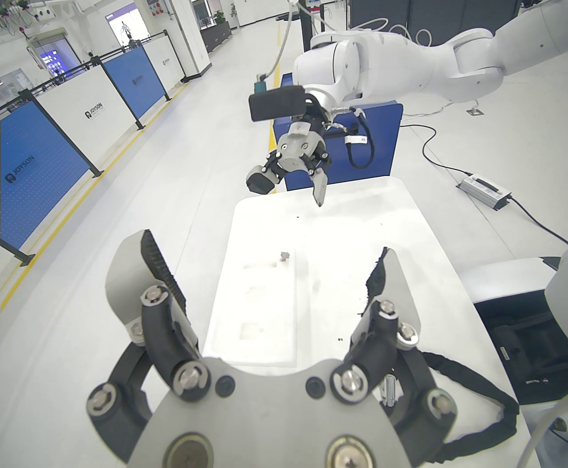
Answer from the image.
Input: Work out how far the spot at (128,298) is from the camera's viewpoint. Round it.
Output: Roughly 8 cm from the viewpoint.
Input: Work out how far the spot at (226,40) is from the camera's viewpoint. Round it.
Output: Roughly 605 cm from the viewpoint.
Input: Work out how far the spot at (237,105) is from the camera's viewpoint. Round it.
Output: Roughly 324 cm from the viewpoint.
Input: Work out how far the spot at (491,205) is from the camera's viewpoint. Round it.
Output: Roughly 123 cm from the viewpoint.
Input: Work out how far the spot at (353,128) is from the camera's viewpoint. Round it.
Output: Roughly 67 cm from the viewpoint.
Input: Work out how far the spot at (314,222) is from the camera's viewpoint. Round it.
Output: Roughly 68 cm from the viewpoint.
